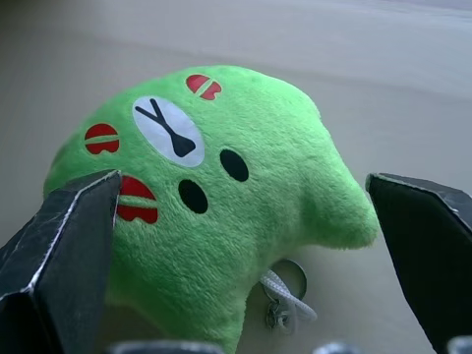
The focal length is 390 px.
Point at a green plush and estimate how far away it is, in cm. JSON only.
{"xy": [202, 189], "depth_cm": 11.2}
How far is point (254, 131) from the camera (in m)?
0.12
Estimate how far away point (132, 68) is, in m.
0.19
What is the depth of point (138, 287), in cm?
10.2
